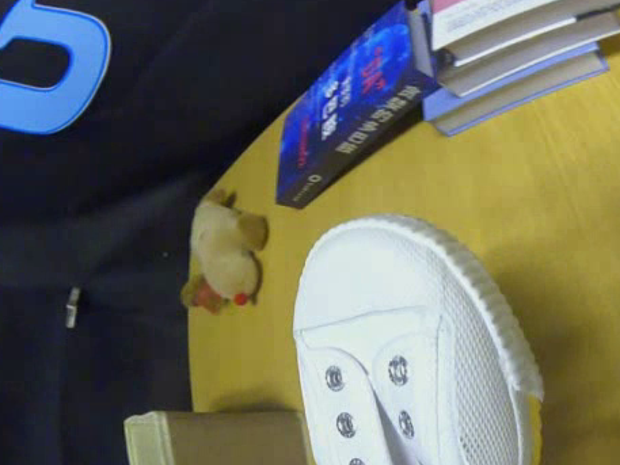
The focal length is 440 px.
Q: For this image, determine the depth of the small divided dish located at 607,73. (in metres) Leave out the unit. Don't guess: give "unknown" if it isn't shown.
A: unknown
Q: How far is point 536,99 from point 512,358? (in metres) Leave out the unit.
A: 0.316
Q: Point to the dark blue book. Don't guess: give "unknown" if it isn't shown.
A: 353,105
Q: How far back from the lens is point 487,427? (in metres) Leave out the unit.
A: 0.102
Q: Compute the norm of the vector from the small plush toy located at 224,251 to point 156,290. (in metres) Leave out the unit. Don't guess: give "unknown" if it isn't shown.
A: 0.660
